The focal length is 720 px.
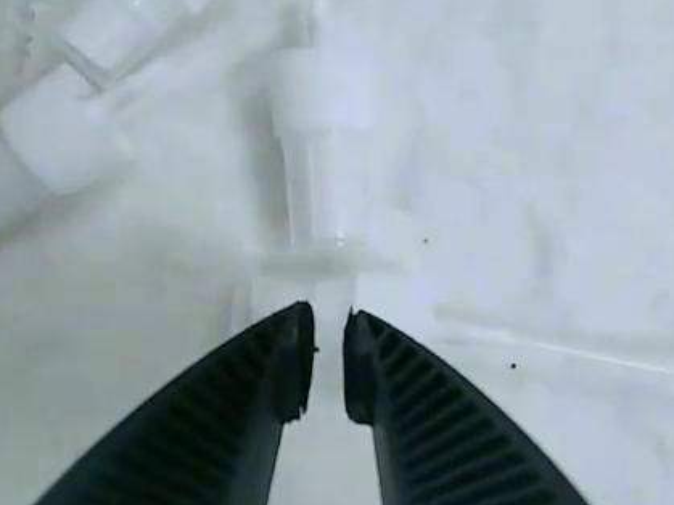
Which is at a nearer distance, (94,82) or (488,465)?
(488,465)

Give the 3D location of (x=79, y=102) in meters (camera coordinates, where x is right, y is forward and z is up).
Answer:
(-0.060, 0.171, 0.035)

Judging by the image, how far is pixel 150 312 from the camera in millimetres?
182

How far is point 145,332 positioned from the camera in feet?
0.595

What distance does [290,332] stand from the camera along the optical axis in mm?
130

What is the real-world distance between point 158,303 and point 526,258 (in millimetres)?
97

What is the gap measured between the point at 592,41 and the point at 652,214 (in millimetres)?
49

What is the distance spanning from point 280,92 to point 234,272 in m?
0.046

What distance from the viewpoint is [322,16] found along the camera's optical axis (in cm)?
18.8

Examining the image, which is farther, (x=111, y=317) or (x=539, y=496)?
(x=111, y=317)

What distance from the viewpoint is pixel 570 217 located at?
0.193 meters

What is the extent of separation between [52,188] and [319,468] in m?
0.093

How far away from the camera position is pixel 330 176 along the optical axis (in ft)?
0.572

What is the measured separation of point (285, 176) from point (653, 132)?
0.098 meters

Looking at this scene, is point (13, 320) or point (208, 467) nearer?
point (208, 467)

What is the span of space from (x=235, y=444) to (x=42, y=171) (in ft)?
0.314

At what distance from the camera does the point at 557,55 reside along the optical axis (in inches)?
7.50

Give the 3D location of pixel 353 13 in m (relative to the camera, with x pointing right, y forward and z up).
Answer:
(0.004, 0.191, 0.063)

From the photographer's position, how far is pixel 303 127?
0.173 m

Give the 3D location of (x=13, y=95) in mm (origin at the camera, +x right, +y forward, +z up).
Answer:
(-78, 179, 38)

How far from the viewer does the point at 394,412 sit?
4.33 inches
